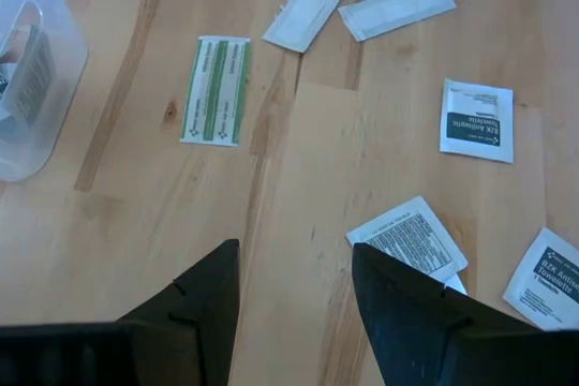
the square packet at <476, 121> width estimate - 5.0cm
